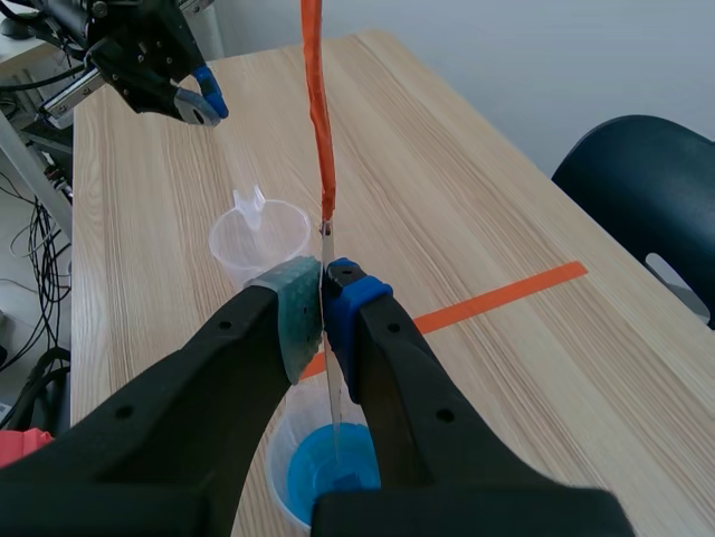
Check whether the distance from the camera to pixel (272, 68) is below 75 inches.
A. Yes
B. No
A
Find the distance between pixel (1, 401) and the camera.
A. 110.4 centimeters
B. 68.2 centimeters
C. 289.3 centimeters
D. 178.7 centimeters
A
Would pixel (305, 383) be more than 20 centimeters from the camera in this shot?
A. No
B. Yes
B
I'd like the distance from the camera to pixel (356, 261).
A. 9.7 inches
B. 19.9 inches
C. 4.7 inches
B
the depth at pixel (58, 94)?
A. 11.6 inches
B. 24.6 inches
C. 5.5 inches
A
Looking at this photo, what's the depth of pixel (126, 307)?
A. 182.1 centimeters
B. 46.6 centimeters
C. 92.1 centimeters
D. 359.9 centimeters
B
